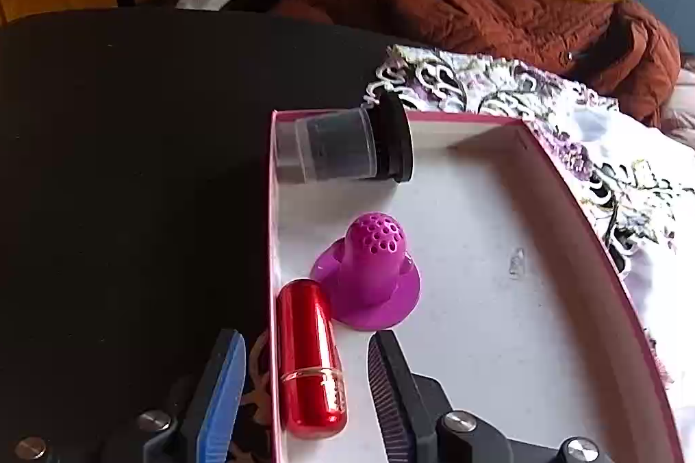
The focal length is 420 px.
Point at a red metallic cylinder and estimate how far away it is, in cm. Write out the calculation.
Pixel: (313, 385)
Opposite edges: (278, 361), (338, 356)
Apparent size = √((338 − 278)² + (361 − 356)²) = 60 px
Actual size ≈ 2.5 cm
Distance = focal length × actual size ÷ apparent size = 420 × 2.5 ÷ 60 = 17.5 cm
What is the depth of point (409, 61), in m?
0.361
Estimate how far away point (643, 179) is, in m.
0.300
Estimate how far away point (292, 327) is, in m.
0.179
